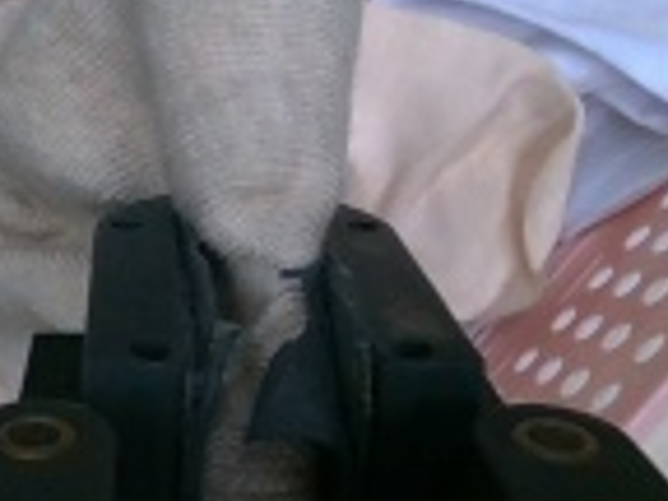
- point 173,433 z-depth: 0.08 metres
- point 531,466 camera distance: 0.07 metres
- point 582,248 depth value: 0.31 metres
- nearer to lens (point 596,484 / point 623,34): point 596,484
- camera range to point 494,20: 0.28 metres
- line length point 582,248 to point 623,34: 0.06 metres
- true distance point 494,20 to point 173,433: 0.22 metres
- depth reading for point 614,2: 0.29 metres
